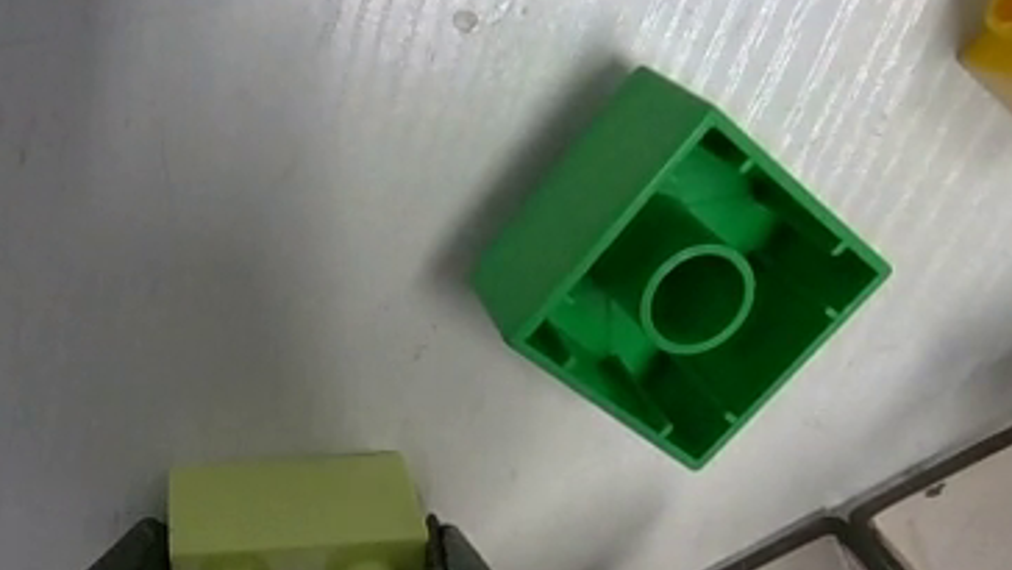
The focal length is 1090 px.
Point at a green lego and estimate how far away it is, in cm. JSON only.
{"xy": [665, 273], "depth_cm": 11.7}
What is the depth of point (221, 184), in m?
0.126
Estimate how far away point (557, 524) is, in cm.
16.0
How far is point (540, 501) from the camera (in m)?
0.157
